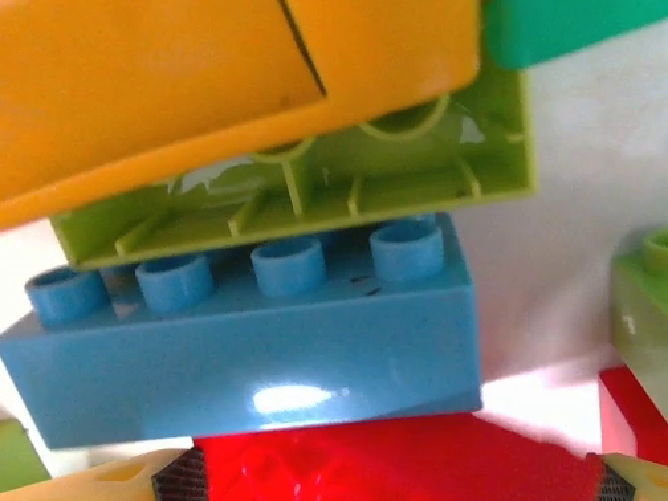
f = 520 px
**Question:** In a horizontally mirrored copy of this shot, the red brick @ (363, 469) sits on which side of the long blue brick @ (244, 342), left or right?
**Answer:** left

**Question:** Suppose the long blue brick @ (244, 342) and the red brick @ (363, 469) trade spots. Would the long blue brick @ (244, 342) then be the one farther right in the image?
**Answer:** yes

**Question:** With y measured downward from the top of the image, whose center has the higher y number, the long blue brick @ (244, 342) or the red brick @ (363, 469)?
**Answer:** the red brick

